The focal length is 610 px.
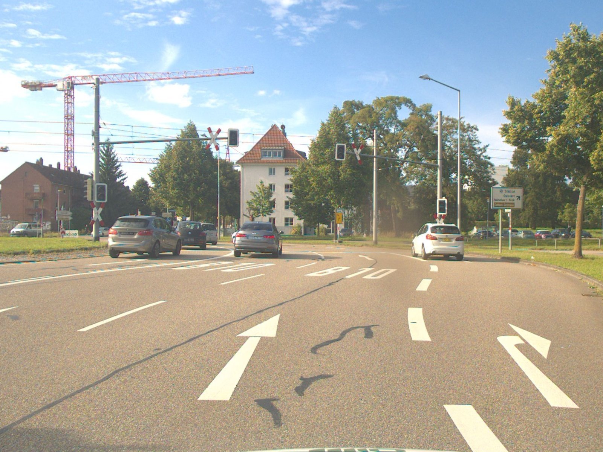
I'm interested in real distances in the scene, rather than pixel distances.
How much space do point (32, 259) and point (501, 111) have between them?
20.1 metres

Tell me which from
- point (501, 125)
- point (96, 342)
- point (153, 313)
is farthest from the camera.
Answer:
point (501, 125)

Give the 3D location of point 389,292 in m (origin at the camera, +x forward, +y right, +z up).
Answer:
(13.07, 1.90, -1.37)

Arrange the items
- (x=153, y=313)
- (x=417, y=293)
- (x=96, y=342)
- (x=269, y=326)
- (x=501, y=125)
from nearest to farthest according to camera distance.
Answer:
(x=96, y=342), (x=269, y=326), (x=153, y=313), (x=417, y=293), (x=501, y=125)

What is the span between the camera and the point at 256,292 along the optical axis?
508 inches

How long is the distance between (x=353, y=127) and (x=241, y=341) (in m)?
50.6

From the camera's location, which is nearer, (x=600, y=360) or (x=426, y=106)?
(x=600, y=360)

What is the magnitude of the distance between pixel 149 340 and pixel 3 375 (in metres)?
1.99

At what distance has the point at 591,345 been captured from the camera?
787 centimetres

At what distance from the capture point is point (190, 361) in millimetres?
6779

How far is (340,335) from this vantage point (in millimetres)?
8319

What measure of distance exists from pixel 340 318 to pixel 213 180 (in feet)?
185

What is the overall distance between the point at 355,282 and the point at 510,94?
1575 centimetres

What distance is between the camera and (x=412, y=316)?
994 centimetres

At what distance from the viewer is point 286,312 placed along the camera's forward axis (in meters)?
10.3

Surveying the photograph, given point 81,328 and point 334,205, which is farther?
point 334,205

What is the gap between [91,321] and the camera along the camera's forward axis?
9264mm

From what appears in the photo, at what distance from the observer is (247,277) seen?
16.6 metres

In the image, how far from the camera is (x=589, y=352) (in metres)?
7.47

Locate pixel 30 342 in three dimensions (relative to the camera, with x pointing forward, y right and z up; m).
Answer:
(7.56, -3.30, -1.36)

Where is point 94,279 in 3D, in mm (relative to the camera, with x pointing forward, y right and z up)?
(15284, -5118, -1267)

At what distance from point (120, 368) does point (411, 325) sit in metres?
4.48

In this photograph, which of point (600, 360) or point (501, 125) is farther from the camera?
point (501, 125)
